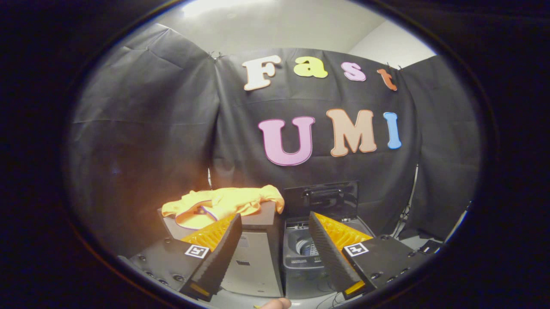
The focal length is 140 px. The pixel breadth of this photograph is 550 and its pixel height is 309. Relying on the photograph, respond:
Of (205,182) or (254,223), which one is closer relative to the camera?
(254,223)

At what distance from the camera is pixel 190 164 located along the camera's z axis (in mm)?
713

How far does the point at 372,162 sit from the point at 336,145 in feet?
1.08

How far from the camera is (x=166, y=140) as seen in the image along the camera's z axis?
0.57 metres

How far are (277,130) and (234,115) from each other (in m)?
0.30

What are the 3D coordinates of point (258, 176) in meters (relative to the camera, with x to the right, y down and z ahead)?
(-0.129, 0.114, 0.863)

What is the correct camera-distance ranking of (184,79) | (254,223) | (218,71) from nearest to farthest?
(254,223) < (184,79) < (218,71)

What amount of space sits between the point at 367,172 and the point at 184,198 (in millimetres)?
1038

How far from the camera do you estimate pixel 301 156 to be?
0.83 metres

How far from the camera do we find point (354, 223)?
0.52m

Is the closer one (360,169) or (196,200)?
(196,200)

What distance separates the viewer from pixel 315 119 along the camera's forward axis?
0.81 m

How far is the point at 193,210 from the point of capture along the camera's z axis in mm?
278

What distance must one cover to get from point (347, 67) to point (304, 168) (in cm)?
98.8

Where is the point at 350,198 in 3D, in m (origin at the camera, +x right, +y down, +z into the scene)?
(0.340, 0.205, 0.582)

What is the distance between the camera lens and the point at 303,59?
789 millimetres

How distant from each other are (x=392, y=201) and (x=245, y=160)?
1279 mm

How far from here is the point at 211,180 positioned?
2.839 feet

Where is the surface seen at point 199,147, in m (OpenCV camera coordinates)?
(-0.482, -0.089, 0.755)

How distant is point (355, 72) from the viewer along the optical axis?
2.550 ft

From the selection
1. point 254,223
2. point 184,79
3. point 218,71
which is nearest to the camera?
point 254,223

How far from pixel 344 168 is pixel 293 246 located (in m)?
0.63
